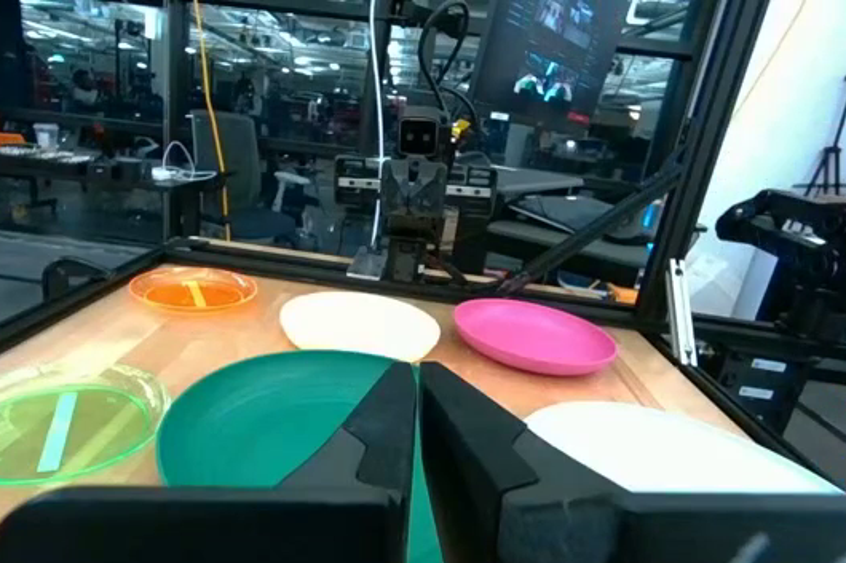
### What is the dark green plate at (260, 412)'s position relative to the fingertips, in the tool frame? Use cm.
Left by 9.4 cm, down by 17.7 cm, forward by 26.0 cm.

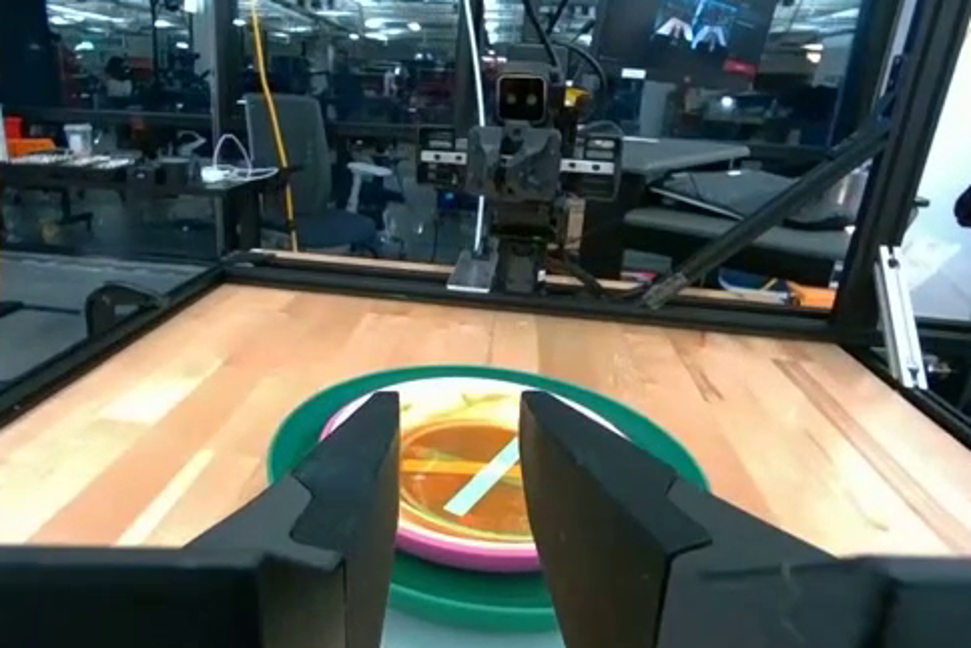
### What is the dark green plate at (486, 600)'s position relative to the fingertips, in the tool frame? Use cm.
Right by 2.8 cm, down by 16.0 cm, forward by 12.2 cm.

